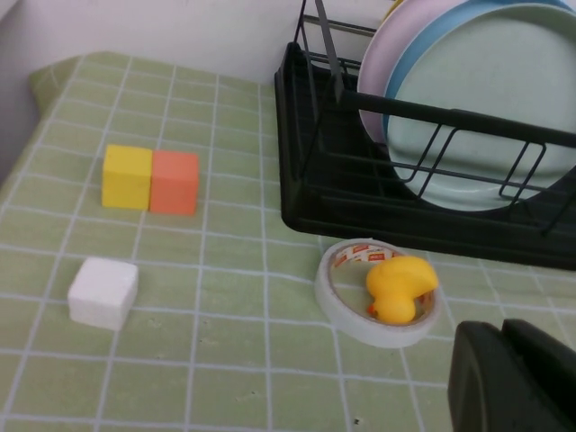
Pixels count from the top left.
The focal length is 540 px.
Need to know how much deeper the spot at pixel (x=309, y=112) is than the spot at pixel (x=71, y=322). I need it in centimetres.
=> 25.1 cm
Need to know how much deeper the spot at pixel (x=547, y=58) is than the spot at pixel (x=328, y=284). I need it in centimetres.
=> 7.5 cm
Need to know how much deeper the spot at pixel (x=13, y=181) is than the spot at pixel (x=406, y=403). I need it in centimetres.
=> 8.0 cm
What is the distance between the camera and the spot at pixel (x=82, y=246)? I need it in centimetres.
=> 40.8 cm
